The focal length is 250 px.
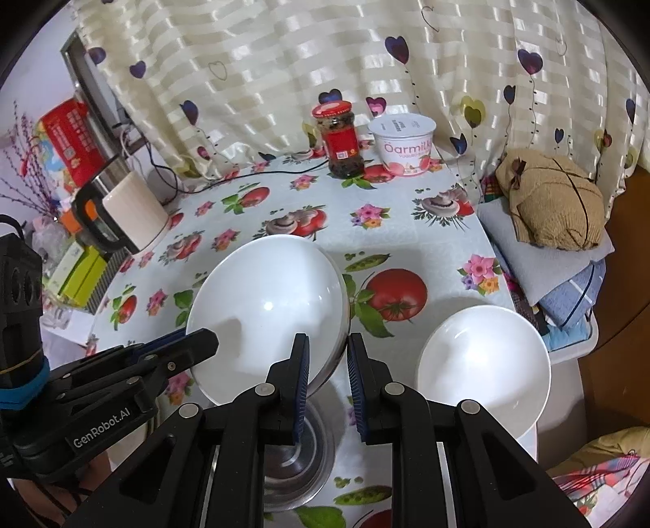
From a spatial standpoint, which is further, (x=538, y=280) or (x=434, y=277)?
(x=538, y=280)

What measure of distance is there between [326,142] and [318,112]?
56mm

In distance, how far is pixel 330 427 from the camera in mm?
198

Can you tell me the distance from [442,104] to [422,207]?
21.5cm

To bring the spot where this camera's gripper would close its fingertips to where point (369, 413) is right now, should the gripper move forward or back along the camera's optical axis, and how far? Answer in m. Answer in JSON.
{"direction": "back", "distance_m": 0.058}

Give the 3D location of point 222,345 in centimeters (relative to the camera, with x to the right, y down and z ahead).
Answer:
(-7.1, 4.8, 15.9)

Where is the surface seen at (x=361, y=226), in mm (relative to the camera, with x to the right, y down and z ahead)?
(51, -69, 338)

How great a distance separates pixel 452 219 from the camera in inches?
11.94

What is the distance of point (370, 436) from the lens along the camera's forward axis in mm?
66

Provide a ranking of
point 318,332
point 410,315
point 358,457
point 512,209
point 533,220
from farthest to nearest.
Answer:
point 512,209
point 533,220
point 410,315
point 358,457
point 318,332

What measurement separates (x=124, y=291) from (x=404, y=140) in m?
0.620

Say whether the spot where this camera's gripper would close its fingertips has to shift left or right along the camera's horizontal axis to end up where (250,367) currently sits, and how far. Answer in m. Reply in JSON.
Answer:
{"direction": "left", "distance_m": 0.051}

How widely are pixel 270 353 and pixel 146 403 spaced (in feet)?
0.312

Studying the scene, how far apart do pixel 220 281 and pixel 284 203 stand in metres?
0.287

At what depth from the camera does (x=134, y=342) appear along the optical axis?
0.325 metres

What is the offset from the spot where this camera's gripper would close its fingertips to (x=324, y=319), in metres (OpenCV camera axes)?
(-0.001, -0.010, 0.025)

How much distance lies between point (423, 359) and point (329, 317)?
0.073 meters

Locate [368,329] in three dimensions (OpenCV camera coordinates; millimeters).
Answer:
(44, 54, 246)

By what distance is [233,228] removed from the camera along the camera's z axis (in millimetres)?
419

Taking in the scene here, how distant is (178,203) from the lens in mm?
591

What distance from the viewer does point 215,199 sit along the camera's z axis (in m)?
0.525

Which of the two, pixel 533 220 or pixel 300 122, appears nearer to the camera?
pixel 533 220

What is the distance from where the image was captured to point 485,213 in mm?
486

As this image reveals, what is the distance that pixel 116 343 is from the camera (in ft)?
1.103

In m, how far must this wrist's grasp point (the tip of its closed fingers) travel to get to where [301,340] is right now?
0.022

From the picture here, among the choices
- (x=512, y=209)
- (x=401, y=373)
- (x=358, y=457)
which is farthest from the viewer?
(x=512, y=209)

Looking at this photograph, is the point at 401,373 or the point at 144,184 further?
the point at 144,184
